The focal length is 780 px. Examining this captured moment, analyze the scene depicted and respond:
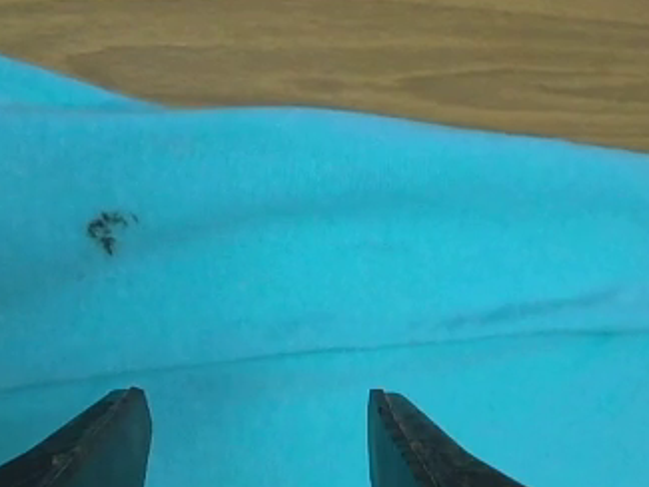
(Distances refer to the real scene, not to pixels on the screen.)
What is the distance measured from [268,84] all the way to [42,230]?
86mm

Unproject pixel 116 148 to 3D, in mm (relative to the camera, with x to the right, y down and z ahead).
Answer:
(-51, -23, 194)

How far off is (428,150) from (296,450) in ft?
0.343

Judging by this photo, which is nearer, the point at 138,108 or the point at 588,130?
the point at 138,108

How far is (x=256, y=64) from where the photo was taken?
0.778 ft

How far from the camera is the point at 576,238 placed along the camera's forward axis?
0.309m

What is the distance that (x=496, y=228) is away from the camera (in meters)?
0.283

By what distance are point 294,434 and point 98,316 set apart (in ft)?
0.230

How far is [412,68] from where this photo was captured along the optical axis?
0.276 meters

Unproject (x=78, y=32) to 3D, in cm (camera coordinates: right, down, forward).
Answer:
(-6.4, -5.4, 20.4)

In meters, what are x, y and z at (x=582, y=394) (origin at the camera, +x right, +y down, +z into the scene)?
(0.101, 0.060, 0.308)

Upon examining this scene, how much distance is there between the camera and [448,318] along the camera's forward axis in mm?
265

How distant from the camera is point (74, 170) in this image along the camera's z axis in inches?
7.42

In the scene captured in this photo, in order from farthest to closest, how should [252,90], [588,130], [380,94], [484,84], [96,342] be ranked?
[588,130], [484,84], [380,94], [252,90], [96,342]

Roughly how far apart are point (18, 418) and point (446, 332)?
0.465ft

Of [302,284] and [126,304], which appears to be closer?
[126,304]

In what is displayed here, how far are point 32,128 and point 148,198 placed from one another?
0.032m

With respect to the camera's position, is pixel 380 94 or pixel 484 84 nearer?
pixel 380 94

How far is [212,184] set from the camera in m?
0.208

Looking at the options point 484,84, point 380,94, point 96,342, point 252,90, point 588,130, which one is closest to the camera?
point 96,342

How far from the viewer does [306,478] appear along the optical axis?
22.7 centimetres

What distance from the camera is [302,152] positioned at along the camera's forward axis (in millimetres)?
225

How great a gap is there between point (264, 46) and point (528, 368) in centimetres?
14.9
